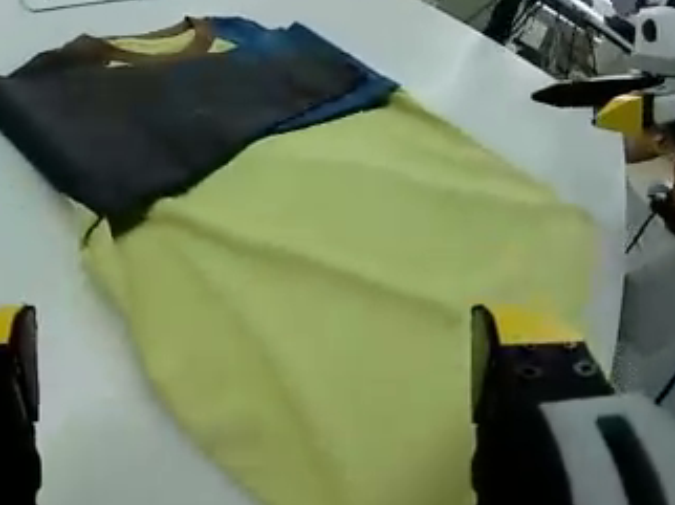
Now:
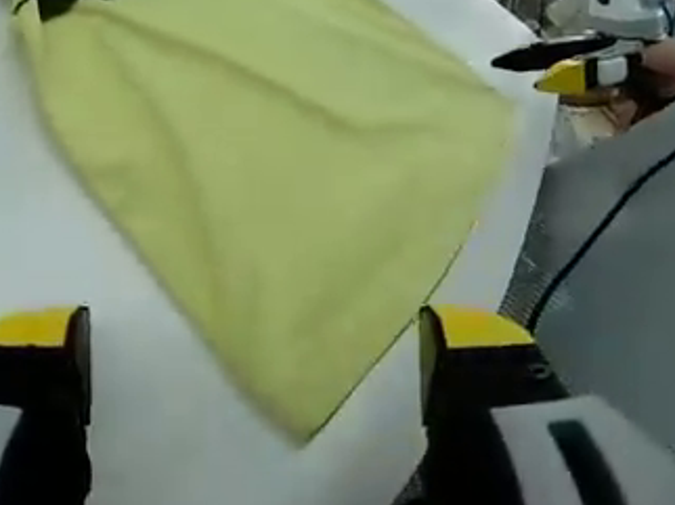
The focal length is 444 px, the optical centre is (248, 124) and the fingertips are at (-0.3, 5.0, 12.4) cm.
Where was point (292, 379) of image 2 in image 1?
out of view
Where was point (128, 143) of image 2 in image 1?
[240, 394]
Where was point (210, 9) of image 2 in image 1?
[293, 191]
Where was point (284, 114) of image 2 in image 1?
[389, 320]
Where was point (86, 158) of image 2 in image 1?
[199, 417]
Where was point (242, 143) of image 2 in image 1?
[352, 371]
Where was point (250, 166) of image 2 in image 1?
[363, 396]
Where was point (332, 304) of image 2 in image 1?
out of view
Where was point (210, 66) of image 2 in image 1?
[306, 275]
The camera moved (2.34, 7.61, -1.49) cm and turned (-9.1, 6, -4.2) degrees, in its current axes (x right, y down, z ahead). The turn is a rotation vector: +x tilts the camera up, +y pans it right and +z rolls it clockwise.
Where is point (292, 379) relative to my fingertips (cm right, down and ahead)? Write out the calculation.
Same point in image 1: out of view, so can't triangulate
Depth by eye ≈ 13.7 cm
Right of the camera ≈ 1.5 cm
Down from the camera ≈ 9.0 cm
From the fingertips = (right, down, depth) - fingertips = (1.5, 9.0, 13.7) - (-0.3, 5.0, 12.4) = (1.8, 4.0, 1.3) cm
If I closed now, would that point be between the fingertips? no
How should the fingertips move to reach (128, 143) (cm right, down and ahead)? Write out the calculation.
Same point in image 1: (240, 394)
Lens distortion: too large to triangulate
Depth by eye ≈ 18.5 cm
Right of the camera = (x - centre x) × depth / focal length = (128 - 248) × 18.5 / 444 = -5.0 cm
Down from the camera = (y - centre y) × depth / focal length = (143 - 124) × 18.5 / 444 = 0.8 cm
From the fingertips = (right, down, depth) - fingertips = (-5.0, 0.8, 18.5) - (-0.3, 5.0, 12.4) = (-4.7, -4.2, 6.1) cm
If I closed now, would that point be between the fingertips? no
